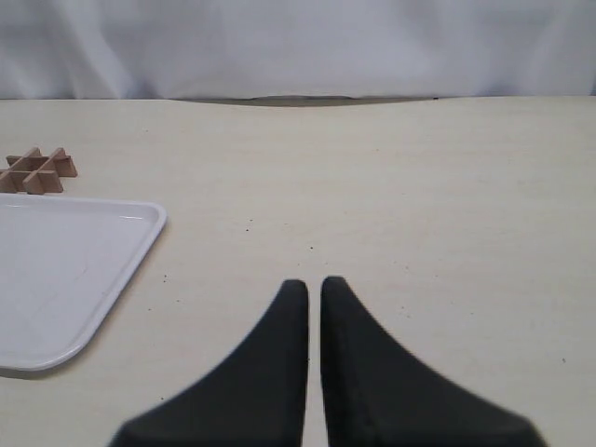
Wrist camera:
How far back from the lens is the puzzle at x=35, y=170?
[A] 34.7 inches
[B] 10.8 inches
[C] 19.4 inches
C
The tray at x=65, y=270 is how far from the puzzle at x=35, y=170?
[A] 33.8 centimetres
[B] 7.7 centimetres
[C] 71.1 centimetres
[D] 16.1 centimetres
D
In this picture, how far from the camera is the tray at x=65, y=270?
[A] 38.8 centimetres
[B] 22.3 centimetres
A
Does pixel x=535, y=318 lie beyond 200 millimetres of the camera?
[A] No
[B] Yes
B
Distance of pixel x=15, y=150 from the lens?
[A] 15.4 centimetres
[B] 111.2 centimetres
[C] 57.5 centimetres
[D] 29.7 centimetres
C
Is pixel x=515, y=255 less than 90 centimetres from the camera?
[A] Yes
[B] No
A
